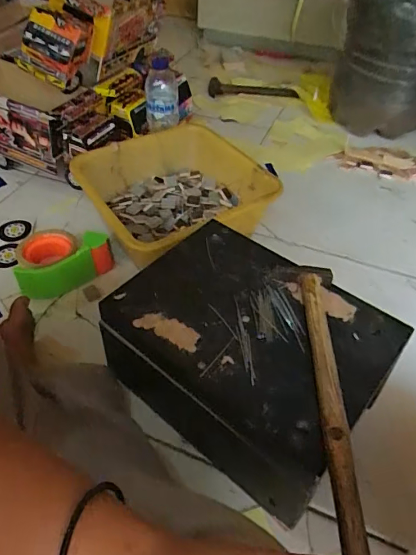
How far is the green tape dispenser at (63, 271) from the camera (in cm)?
70.9
